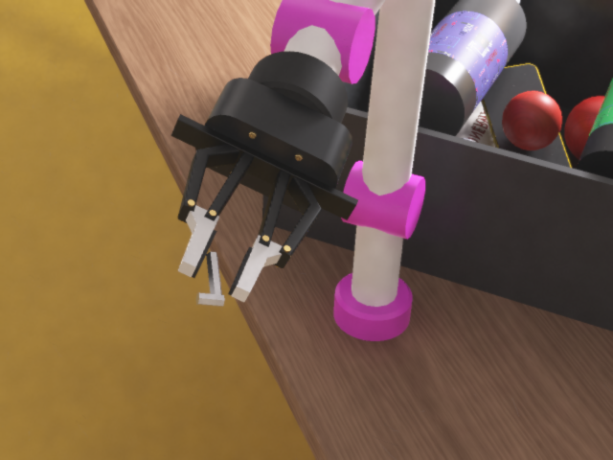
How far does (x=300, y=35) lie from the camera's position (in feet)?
2.933

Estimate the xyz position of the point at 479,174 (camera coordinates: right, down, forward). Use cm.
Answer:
(16.8, -5.4, 117.8)

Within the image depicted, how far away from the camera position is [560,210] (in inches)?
45.72

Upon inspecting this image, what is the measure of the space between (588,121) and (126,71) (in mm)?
598

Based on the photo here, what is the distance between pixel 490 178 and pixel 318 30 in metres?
0.341

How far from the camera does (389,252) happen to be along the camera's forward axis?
113.9 cm

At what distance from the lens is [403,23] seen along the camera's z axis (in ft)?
3.293

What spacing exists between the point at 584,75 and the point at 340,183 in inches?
16.78

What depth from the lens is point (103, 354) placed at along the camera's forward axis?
83.98 inches

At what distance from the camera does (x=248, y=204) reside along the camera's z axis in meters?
1.359

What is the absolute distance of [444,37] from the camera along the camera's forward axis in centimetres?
126.7

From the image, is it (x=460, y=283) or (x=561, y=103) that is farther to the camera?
(x=561, y=103)

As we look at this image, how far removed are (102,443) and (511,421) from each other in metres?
1.018

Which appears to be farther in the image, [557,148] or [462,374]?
[557,148]

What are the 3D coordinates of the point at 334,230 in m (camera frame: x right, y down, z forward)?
(0.030, 0.001, 1.295)

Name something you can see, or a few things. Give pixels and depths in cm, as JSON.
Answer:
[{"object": "hex key", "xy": [214, 283], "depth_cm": 73.6}]

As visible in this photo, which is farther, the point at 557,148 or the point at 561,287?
the point at 557,148

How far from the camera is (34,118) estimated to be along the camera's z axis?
2720 mm
